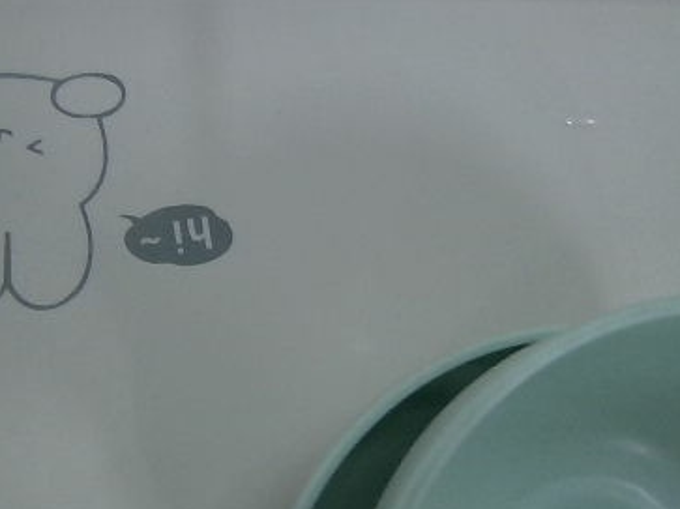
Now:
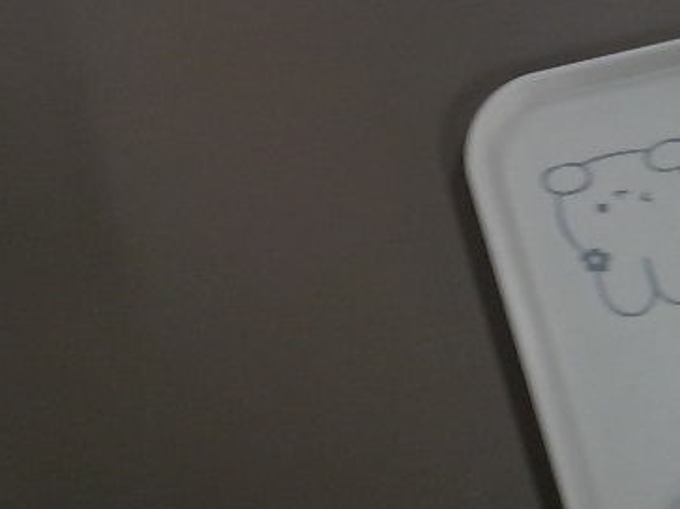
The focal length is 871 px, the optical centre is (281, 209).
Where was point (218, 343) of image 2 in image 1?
out of view
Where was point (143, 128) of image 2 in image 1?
out of view
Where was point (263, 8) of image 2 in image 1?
out of view
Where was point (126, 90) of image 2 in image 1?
out of view
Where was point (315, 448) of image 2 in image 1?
out of view
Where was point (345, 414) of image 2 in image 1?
out of view
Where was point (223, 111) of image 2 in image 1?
out of view
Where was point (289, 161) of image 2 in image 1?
out of view
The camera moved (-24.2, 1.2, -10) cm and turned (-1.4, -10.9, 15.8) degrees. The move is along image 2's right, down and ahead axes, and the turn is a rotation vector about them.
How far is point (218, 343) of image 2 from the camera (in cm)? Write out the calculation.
Match in image 1: out of view, so can't triangulate
Depth by eye ≈ 36.1 cm
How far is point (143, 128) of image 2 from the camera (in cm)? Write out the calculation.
Match in image 1: out of view, so can't triangulate
Depth by eye ≈ 36.9 cm
